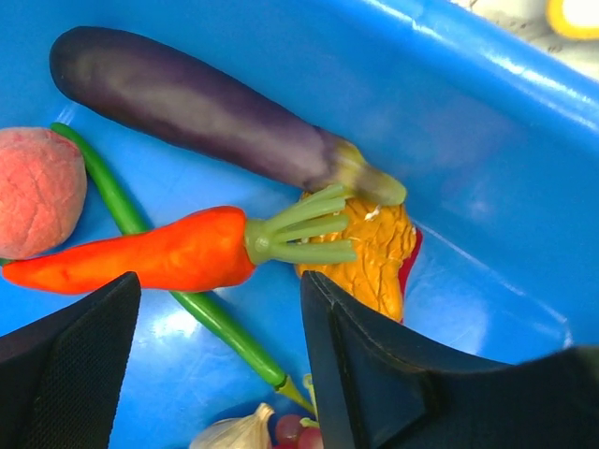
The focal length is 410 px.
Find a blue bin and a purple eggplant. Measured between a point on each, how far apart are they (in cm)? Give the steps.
Blue bin: pixel (499, 131), depth ≈ 12.7 cm
Purple eggplant: pixel (146, 86), depth ≈ 20.8 cm
Gap in the image plane ≈ 13.7 cm
Depth gap = 20.8 − 12.7 = 8.1 cm
Total distance = √(gap in the image plane² + depth gap²) = √(13.7² + 8.1²) = 15.9 cm
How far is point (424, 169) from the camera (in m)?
0.18
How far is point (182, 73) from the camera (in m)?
0.21
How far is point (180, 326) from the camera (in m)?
0.25
